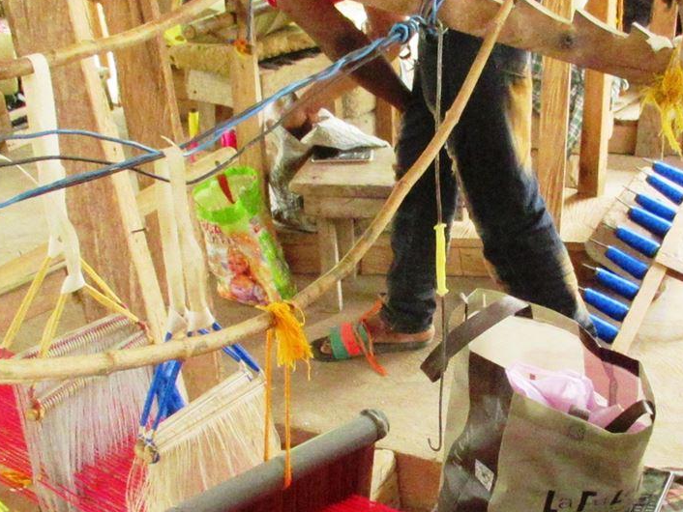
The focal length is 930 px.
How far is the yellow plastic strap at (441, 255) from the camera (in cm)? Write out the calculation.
Edges: (440, 222), (442, 297)
True size ≈ 14.1 cm
Apparent size = sqrt((442 - 440)^2 + (297 - 222)^2) = 75 px
Distance = focal length * true size / apparent size = 930 * 14.1 / 75 = 174.8 cm
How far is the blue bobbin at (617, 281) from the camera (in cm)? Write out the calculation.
Edges: (594, 272), (638, 292)
True size ≈ 18.9 cm
Apparent size = sqrt((638 - 594)^2 + (292 - 272)^2) = 48 px
Distance = focal length * true size / apparent size = 930 * 18.9 / 48 = 366.2 cm
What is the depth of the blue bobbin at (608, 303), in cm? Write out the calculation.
Edges: (582, 293), (627, 314)
True size ≈ 19.1 cm
Apparent size = sqrt((627 - 582)^2 + (314 - 293)^2) = 50 px
Distance = focal length * true size / apparent size = 930 * 19.1 / 50 = 355.3 cm
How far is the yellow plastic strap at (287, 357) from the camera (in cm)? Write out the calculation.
Edges: (288, 301), (288, 485)
True size ≈ 21.9 cm
Apparent size = 485 - 301 = 184 px
Distance = focal length * true size / apparent size = 930 * 21.9 / 184 = 110.7 cm
